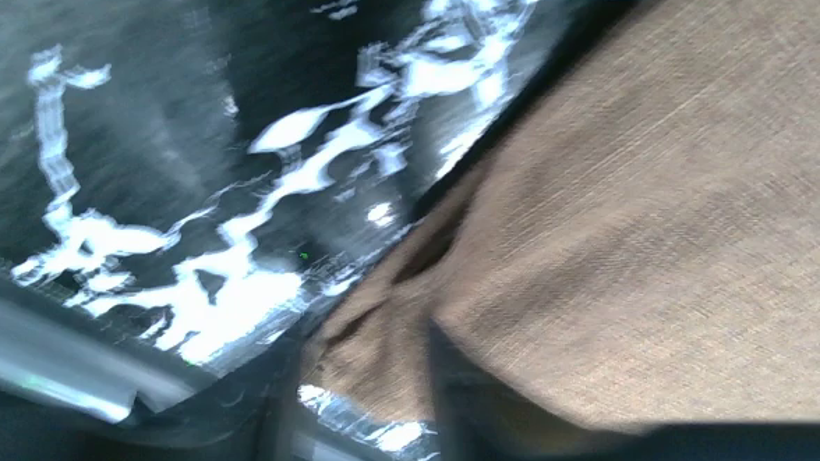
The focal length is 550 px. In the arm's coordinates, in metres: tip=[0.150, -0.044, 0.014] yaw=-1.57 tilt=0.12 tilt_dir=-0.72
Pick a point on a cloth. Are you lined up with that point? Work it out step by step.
Cloth: at (622, 265)
Where the gripper would land: (366, 302)
Offset right in the image ≈ 0.072 m
Offset up in the image ≈ 0.011 m
Image right, in the arm's axes = (cos(yaw), sin(yaw)) = (cos(-1.57), sin(-1.57)) = (0.001, -1.000)
Image up, in the arm's axes = (-sin(yaw), cos(yaw)) = (1.000, 0.001)
Move = offset right × image right + offset up × image up = 0.072 × (0.001, -1.000) + 0.011 × (1.000, 0.001) = (0.011, -0.072) m
Target = tip + move = (0.150, -0.044) + (0.011, -0.072) = (0.161, -0.116) m
Length of the move = √(0.011² + (-0.072)²) = 0.073 m
Lined up (within 0.02 m)? 0.073 ≥ 0.02, so no
